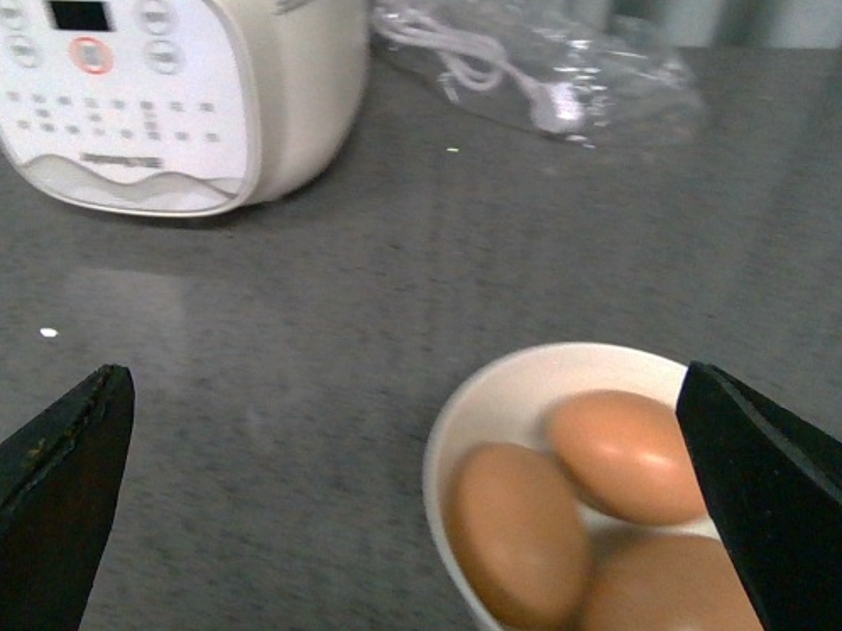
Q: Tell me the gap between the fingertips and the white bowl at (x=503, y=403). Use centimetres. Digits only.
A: 14.9
